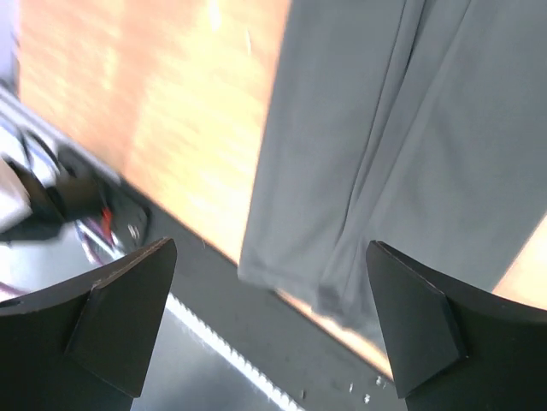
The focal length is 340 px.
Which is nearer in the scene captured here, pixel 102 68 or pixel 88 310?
pixel 88 310

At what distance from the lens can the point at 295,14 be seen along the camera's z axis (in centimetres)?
27.5

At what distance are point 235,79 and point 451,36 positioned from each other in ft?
0.602

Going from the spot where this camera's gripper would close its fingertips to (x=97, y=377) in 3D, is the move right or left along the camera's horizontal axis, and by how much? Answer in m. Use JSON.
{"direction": "left", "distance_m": 0.043}

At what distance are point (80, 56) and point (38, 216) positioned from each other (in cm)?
21.3

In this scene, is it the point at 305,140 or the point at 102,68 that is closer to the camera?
the point at 305,140

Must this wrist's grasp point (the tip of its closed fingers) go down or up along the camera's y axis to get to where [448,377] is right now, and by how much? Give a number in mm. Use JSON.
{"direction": "down", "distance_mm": 23}

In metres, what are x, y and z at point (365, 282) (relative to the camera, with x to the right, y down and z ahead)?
(0.082, 0.070, 0.301)

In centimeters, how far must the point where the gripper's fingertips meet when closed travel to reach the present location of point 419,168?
16.2

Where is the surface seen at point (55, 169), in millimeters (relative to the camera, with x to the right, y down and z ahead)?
(-329, -53, 496)

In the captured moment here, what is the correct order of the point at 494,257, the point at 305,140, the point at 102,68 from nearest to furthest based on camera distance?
the point at 494,257, the point at 305,140, the point at 102,68

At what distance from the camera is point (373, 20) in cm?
24.7

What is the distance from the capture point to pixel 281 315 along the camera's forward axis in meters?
0.359

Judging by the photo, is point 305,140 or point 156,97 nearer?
point 305,140

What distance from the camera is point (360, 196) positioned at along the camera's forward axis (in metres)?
0.285

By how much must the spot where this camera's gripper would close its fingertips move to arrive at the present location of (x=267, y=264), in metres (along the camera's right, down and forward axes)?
(-0.004, 0.044, 0.203)

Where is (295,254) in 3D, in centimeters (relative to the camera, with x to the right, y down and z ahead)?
(2.0, 4.9, 33.3)

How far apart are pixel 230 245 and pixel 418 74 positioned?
24.6cm

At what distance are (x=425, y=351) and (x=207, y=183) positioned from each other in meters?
0.309

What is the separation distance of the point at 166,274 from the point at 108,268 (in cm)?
3.7

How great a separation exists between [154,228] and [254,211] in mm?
161

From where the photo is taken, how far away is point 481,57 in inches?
8.64

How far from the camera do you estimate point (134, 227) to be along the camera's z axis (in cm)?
43.6

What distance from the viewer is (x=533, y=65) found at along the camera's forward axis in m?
0.208

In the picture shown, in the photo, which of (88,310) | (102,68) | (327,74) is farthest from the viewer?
(102,68)

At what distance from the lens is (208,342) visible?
0.430 m

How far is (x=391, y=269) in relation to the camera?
117 millimetres
